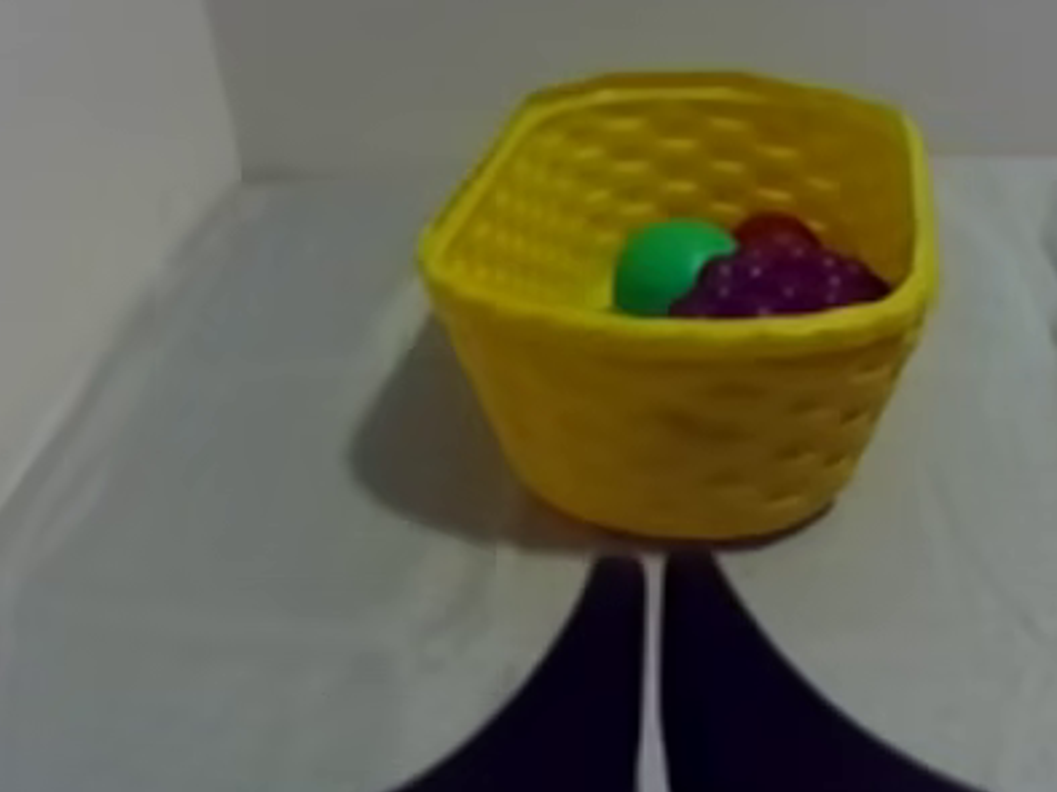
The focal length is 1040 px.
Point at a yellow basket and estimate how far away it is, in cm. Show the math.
Pixel: (688, 414)
Opposite edges: (433, 306), (932, 306)
Size in pixels = 932 - 433 = 499 px
Real size ≈ 17.3 cm
Depth = focal length · real size / size in pixels = 1040 · 17.3 / 499 = 36.1 cm
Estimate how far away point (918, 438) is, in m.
0.436
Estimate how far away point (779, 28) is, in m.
0.649
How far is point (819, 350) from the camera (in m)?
0.332
